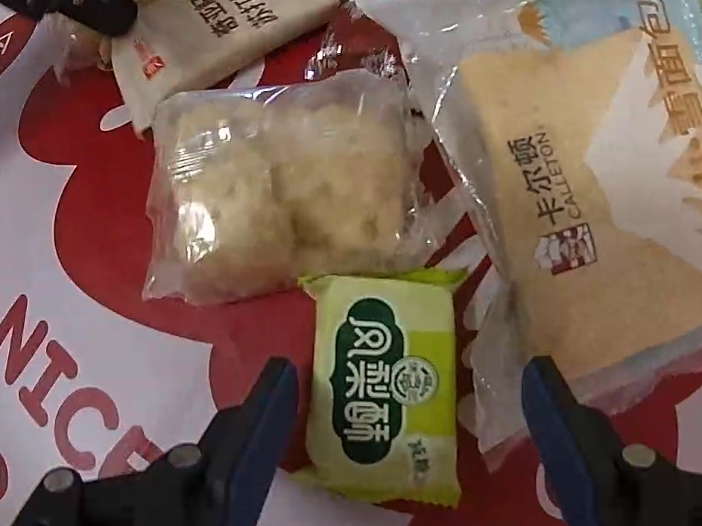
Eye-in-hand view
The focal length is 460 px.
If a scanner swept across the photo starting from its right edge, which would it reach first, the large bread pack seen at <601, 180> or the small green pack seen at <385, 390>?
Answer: the large bread pack
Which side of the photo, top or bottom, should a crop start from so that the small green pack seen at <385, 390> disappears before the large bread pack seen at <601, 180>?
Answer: bottom
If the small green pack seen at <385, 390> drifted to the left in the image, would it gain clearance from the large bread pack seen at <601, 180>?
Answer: yes
